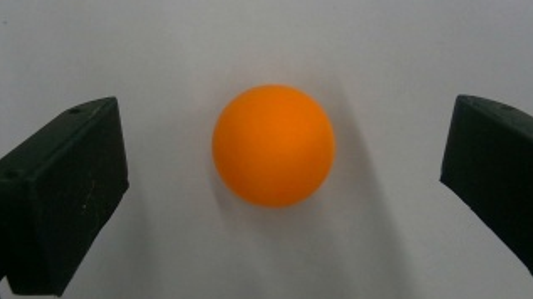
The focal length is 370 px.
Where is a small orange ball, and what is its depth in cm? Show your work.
Location: (274, 145)
Edges: (212, 146), (335, 146)
Apparent size = 335 - 212 = 123 px
Real size ≈ 3.9 cm
Distance from the camera = focal length × real size / apparent size = 370 × 3.9 / 123 = 11.7 cm
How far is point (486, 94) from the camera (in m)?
0.145
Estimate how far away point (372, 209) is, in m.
0.139
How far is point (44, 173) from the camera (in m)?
0.063
